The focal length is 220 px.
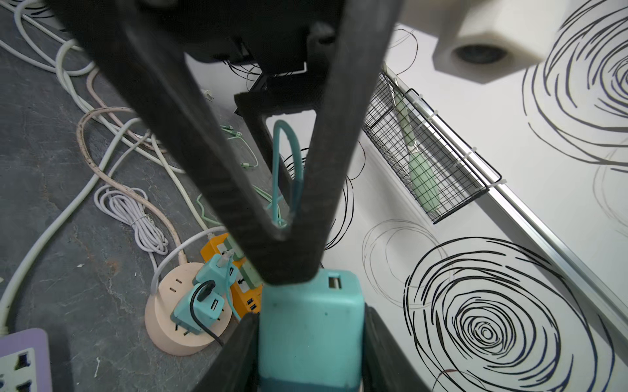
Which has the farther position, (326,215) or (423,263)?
(423,263)

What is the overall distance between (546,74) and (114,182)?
2.497 ft

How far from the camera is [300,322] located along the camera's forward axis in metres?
0.081

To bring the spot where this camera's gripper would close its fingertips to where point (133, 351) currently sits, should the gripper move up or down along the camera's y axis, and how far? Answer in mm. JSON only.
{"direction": "down", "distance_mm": 107}

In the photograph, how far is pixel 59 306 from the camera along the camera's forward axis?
215 millimetres

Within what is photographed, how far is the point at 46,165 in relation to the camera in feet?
0.914

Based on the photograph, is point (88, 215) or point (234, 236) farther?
point (88, 215)

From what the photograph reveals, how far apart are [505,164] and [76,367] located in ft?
2.268

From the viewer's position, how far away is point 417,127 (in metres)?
0.504

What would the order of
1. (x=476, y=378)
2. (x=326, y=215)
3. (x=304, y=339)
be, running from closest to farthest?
(x=326, y=215)
(x=304, y=339)
(x=476, y=378)

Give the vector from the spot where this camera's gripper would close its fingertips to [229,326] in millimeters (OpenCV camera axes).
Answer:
(-113, 132, 229)

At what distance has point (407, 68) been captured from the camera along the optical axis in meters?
0.563

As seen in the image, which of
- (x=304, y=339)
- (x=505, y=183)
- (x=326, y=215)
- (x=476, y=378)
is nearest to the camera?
(x=326, y=215)

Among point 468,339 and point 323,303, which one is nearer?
point 323,303

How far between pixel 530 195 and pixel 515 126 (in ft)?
0.434

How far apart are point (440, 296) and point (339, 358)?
527 millimetres

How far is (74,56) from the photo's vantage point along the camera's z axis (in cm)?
41.0

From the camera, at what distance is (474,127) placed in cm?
47.6

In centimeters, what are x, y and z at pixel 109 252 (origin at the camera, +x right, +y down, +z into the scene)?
(-24.5, 6.7, 27.1)

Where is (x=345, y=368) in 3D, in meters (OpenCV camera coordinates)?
(0.014, 0.059, 0.079)

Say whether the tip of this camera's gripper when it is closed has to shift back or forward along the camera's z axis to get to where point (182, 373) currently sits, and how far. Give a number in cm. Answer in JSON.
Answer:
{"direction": "forward", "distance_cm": 15.8}

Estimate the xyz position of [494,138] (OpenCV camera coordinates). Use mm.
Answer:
(390, -109, 456)

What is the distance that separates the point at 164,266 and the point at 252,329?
0.291 m

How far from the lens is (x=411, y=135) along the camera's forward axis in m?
0.371

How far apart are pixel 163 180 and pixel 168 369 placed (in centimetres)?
27.3

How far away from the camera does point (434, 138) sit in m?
0.483

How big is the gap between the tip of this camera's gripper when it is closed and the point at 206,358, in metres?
0.266
